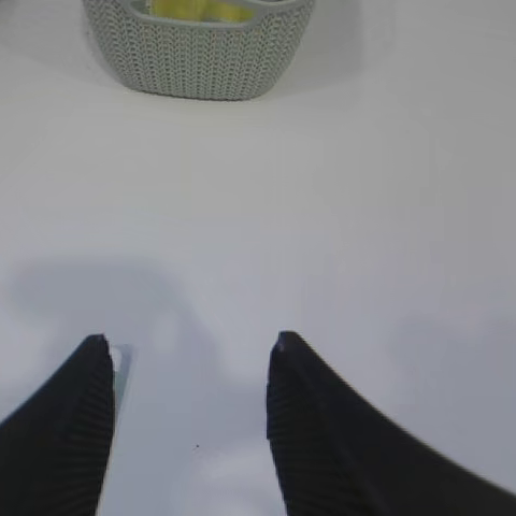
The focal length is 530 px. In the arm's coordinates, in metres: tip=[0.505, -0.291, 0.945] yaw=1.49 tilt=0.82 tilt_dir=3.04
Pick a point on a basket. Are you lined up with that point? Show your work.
Basket: pixel (163, 56)
Spot straight below the gripper: (177, 411)
Gap right in the picture ~ -0.008 m
Gap up in the picture ~ 0.213 m
Picture right, in the arm's axes = (cos(yaw), sin(yaw)) = (cos(1.49), sin(1.49)) = (0.081, 0.997)
Picture up, in the arm's axes = (-sin(yaw), cos(yaw)) = (-0.997, 0.081)
Move = gap right * picture right + gap up * picture up = -0.008 * (0.081, 0.997) + 0.213 * (-0.997, 0.081) = (-0.213, 0.009) m
Goal = tip + move = (0.505, -0.291) + (-0.213, 0.009) = (0.292, -0.282) m
Length of the move = sqrt((-0.213)**2 + 0.009**2) = 0.213 m
Lined up (within 0.02 m)? 0.213 >= 0.02, so no
